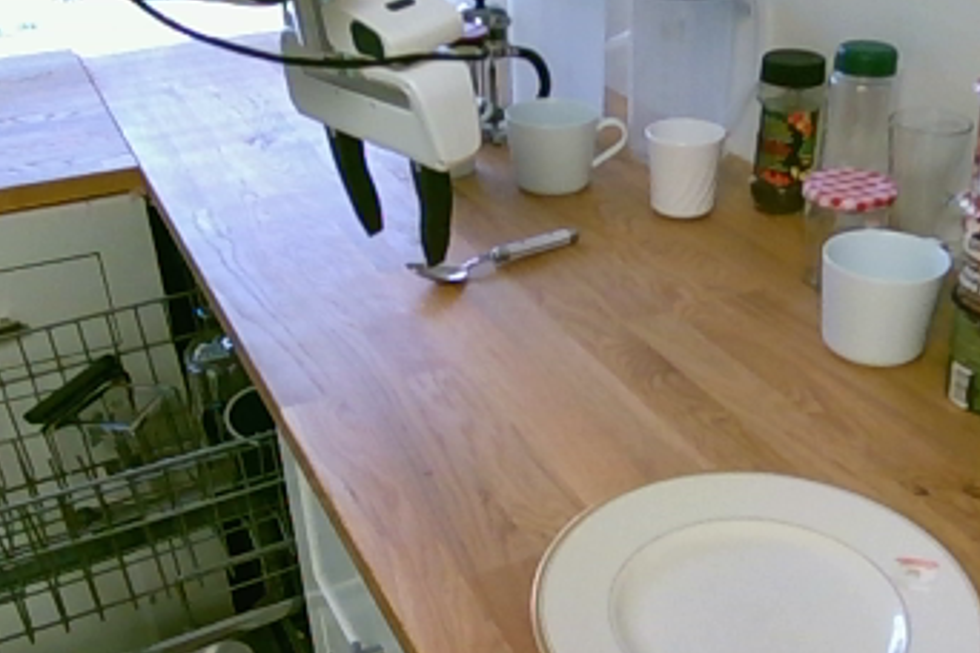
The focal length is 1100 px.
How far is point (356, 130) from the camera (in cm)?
83.1
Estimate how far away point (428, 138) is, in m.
0.763
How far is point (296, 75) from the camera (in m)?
0.858
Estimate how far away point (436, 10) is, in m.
0.748
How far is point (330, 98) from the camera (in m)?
0.836
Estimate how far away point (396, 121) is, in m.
0.784
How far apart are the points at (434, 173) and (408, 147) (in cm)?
2.8
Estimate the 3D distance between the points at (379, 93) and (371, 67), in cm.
3.4
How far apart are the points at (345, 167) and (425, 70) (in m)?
0.174
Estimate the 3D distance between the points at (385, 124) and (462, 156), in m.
0.069
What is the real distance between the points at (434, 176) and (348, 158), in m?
0.106
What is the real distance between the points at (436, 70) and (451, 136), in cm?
4.4
